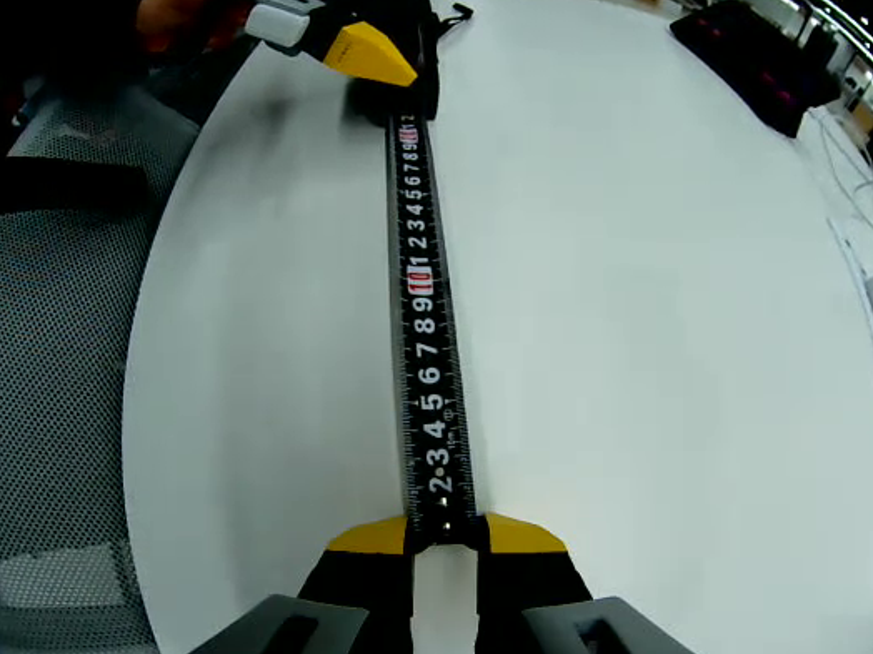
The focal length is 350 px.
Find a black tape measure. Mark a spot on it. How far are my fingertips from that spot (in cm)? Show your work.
Where the fingertips would meet: at (456, 505), depth ~ 12.5 cm
Black tape measure: at (434, 435), depth ~ 11.5 cm
Forward = object depth - fingertip depth = 11.5 - 12.5 = -1.0 cm
Right of the fingertips ~ -0.8 cm
Down from the fingertips ~ -3.1 cm
Straight-line distance = sqrt(forward**2 + right**2 + down**2) = sqrt((-1.0)**2 + (-0.8)**2 + (-3.1)**2) = 3.4 cm
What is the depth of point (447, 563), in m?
0.119
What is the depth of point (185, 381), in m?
0.147
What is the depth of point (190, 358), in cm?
15.1
